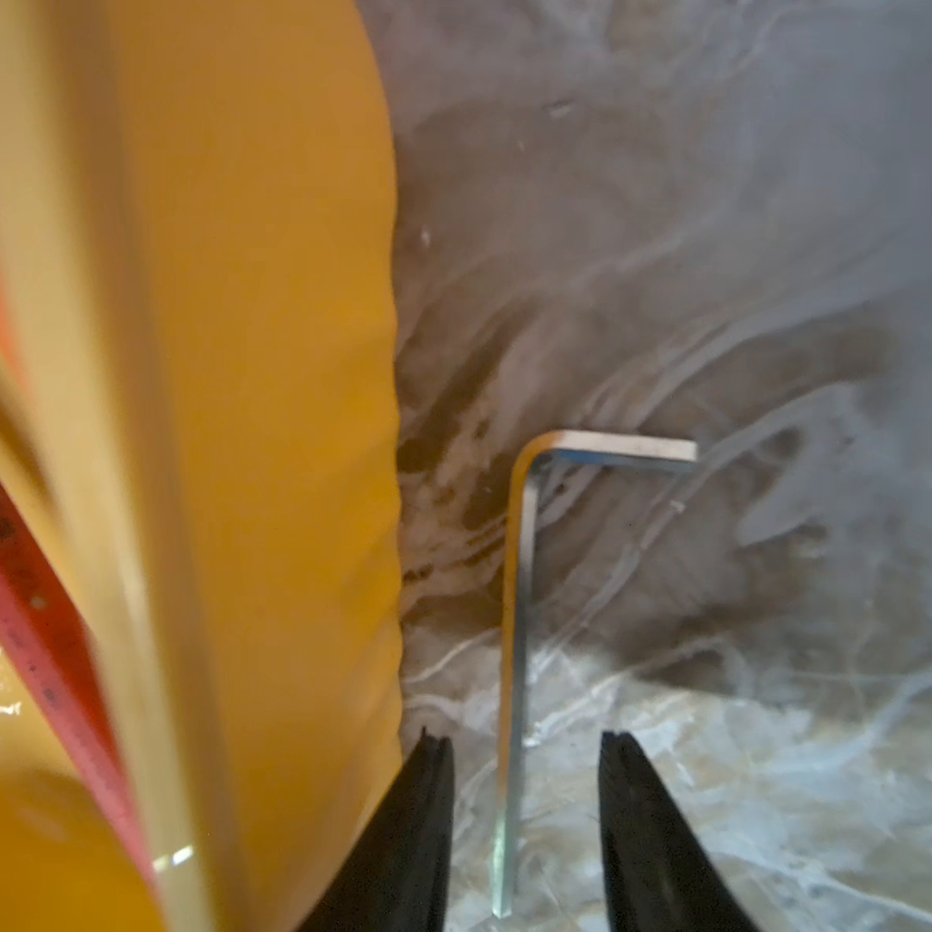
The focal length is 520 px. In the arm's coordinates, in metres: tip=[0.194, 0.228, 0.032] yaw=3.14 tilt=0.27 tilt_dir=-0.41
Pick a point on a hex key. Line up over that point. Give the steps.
Hex key: pixel (514, 645)
Spot straight below the gripper: (556, 680)
Error right in the image ≈ -0.009 m
Error up in the image ≈ 0.008 m
Image right, in the arm's axes = (cos(yaw), sin(yaw)) = (cos(3.14), sin(3.14)) = (-1.000, 0.002)
Image up, in the arm's axes = (-sin(yaw), cos(yaw)) = (-0.002, -1.000)
Move = error right × image right + error up × image up = -0.009 × (-1.000, 0.002) + 0.008 × (-0.002, -1.000) = (0.009, -0.008) m
Goal = tip + move = (0.194, 0.228) + (0.009, -0.008) = (0.203, 0.220) m
Distance to move = √(0.009² + (-0.008)²) = 0.012 m
Lined up before the move (within 0.02 m)? 0.012 < 0.02, so yes
